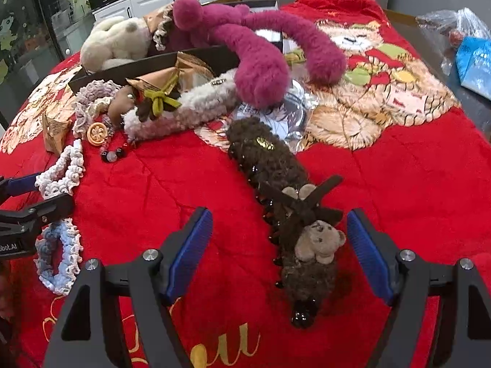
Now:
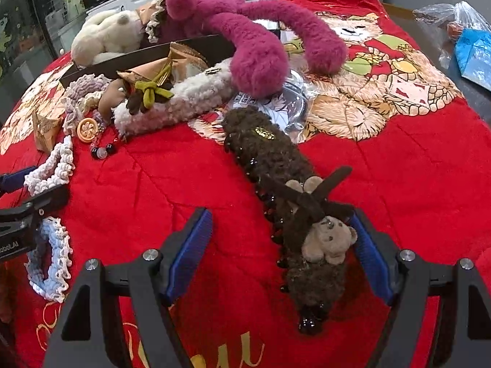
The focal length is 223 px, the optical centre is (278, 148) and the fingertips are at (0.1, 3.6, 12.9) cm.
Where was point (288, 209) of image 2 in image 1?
[284, 213]
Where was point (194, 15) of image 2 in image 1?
[200, 26]
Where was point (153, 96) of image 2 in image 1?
[162, 105]
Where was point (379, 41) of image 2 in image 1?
[379, 50]
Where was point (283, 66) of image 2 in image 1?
[284, 78]
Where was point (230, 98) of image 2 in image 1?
[234, 107]
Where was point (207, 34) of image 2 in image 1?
[213, 44]
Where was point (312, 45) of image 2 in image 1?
[314, 56]
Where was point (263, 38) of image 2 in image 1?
[266, 51]
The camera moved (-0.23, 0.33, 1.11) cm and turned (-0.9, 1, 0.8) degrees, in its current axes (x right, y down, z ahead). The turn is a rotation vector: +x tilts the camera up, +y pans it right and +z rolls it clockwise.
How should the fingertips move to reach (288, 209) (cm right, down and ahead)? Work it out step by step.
In image 1: (284, 213)
Lens distortion: small
With the camera's turn undone = (284, 213) rotated by (0.9, -1, -0.8) degrees = (281, 209)
Disparity in x = 281 − 288 = -7 px, too small to triangulate
Depth by eye ≈ 9.4 cm
Right of the camera = (x − centre x) × depth ÷ focal length = (288 − 278) × 9.4 ÷ 223 = 0.4 cm
Down from the camera = (y − centre y) × depth ÷ focal length = (209 − 148) × 9.4 ÷ 223 = 2.6 cm
From the fingertips = (right, down, depth) − fingertips = (0.4, 2.6, 9.4) − (0.1, 3.6, 12.9) = (0.3, -1.0, -3.5) cm
Would the fingertips close on that exact spot? no
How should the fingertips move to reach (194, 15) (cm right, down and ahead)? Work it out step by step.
In image 1: (200, 26)
Lens distortion: too large to triangulate
Depth by eye ≈ 17.7 cm
Right of the camera ≈ -8.1 cm
Down from the camera ≈ -12.9 cm
From the fingertips = (right, down, depth) − fingertips = (-8.1, -12.9, 17.7) − (0.1, 3.6, 12.9) = (-8.2, -16.5, 4.8) cm
Would the fingertips close on that exact spot? no
